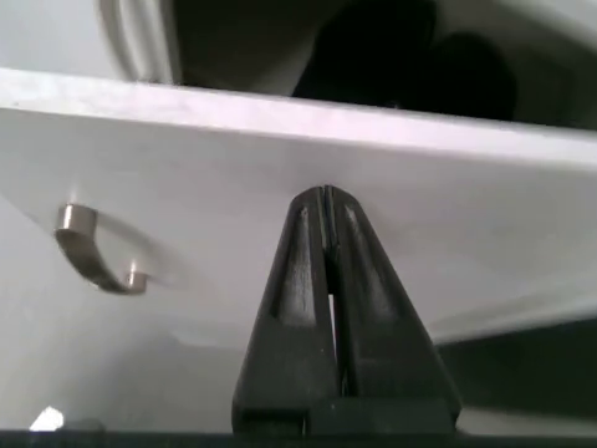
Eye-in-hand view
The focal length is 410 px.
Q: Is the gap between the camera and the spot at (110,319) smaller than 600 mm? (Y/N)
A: N
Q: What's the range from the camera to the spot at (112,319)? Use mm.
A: 830 mm or so.
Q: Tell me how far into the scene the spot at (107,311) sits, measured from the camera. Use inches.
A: I'd estimate 32.5 in.
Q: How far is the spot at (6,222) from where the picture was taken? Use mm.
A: 851 mm, roughly.
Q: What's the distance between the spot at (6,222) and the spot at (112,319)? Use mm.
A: Around 309 mm, point to point.
